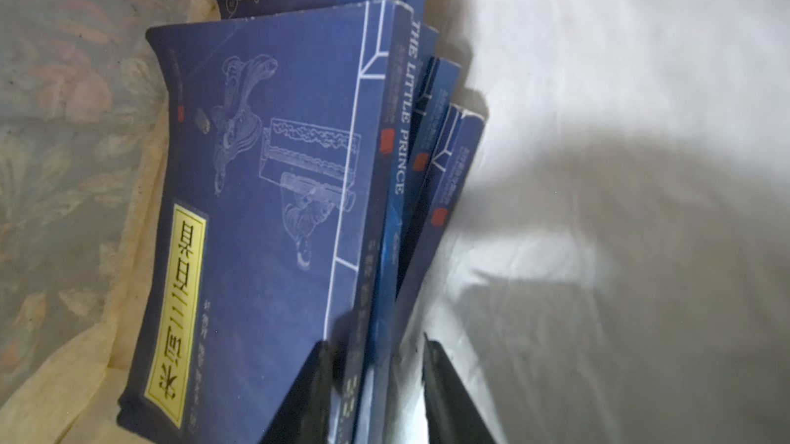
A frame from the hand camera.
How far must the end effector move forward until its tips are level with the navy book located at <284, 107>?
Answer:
4.8 cm
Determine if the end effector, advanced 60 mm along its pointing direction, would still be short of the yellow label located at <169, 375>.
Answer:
no
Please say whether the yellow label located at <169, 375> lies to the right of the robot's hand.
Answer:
no
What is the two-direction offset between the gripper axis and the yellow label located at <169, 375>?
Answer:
left: 9.5 cm, down: 5.2 cm
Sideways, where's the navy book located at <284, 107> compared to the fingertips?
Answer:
left: 3.4 cm
